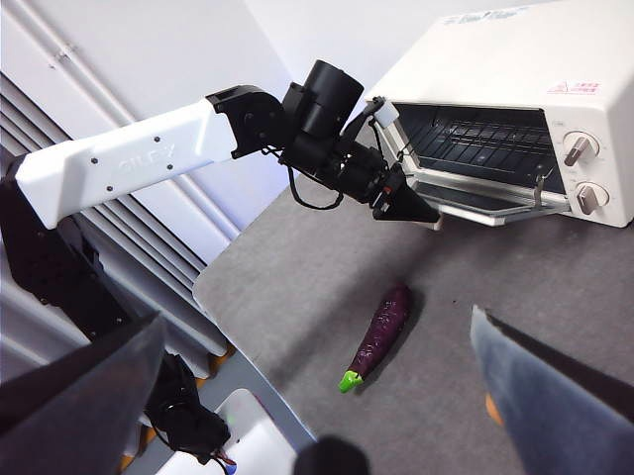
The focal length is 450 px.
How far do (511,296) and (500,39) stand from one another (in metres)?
0.34

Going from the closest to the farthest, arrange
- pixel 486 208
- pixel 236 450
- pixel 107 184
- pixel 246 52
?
pixel 107 184 → pixel 236 450 → pixel 486 208 → pixel 246 52

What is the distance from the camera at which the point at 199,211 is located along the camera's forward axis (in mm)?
1581

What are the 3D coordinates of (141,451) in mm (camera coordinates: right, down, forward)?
(-717, 844, 1753)

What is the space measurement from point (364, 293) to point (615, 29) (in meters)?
0.46

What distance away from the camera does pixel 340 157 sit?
0.51 metres

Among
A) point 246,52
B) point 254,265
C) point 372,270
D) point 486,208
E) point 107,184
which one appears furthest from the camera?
point 246,52

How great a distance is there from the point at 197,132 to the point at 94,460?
38.1 cm

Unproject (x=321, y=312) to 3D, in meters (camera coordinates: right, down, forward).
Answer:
(-0.006, 0.123, 0.721)

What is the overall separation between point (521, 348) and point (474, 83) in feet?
1.69

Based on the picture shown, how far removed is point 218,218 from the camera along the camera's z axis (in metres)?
1.63

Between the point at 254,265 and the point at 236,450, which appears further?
the point at 254,265

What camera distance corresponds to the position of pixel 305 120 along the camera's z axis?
0.49 m

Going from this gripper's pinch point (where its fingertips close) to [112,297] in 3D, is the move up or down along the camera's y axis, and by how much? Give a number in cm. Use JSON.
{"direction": "down", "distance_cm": 4.2}

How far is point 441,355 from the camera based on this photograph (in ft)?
1.85

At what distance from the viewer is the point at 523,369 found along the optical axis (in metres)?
0.11

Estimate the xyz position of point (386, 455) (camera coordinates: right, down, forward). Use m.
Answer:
(0.071, 0.253, 0.517)

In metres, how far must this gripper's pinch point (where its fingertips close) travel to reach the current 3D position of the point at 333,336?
0.56

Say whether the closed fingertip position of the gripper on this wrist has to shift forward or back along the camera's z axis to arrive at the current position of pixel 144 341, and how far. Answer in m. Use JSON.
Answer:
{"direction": "back", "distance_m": 0.022}

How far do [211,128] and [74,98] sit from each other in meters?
1.07

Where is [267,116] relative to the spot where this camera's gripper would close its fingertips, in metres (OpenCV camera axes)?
(-0.059, -0.151, 0.333)

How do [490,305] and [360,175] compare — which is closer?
[360,175]

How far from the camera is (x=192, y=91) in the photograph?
1.45 m

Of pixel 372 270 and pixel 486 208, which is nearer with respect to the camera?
pixel 486 208

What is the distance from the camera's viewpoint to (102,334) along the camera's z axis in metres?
0.51

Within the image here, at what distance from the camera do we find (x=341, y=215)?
865 mm

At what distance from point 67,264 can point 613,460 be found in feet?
1.60
